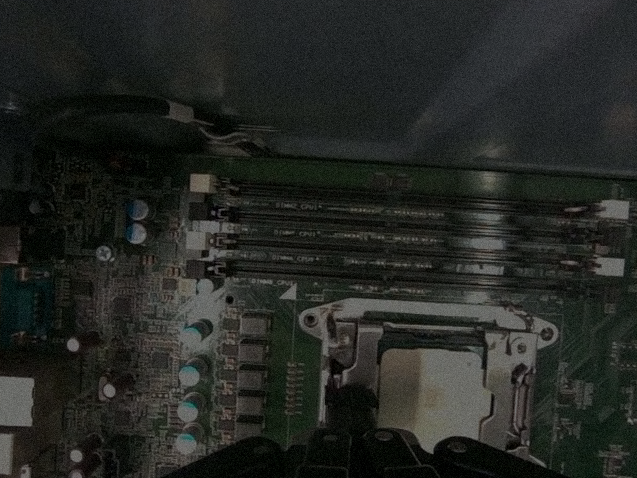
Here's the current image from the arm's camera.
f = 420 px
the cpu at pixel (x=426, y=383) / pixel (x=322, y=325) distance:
46 millimeters.
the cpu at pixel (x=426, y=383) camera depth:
159 millimeters.
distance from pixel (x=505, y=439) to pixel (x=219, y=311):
123 millimeters.
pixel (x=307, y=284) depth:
167 millimeters.
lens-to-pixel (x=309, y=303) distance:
168 millimeters.
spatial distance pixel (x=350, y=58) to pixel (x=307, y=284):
101 millimeters.
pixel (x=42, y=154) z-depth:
168 millimeters.
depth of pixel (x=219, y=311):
168 millimeters.
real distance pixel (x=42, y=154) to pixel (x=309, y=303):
122 millimeters.
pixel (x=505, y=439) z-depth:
161 millimeters.
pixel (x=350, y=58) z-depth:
83 millimeters.
